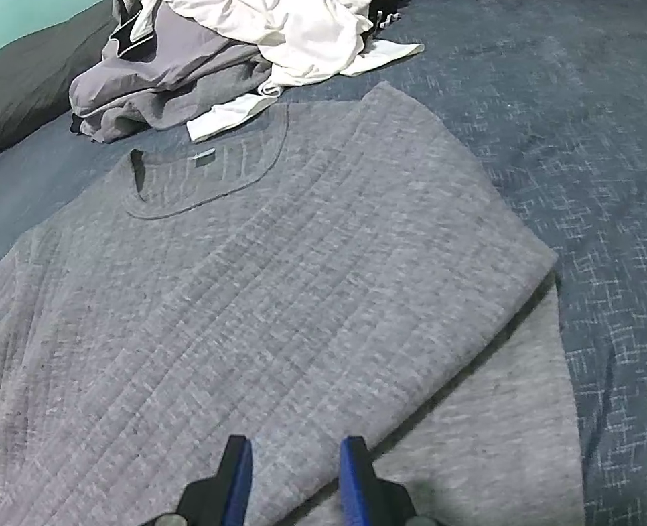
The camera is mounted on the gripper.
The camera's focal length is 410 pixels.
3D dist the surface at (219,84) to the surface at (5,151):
815 mm
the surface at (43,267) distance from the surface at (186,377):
236 mm
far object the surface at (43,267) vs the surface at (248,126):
the surface at (248,126)
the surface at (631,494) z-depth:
124 mm
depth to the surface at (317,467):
156 mm
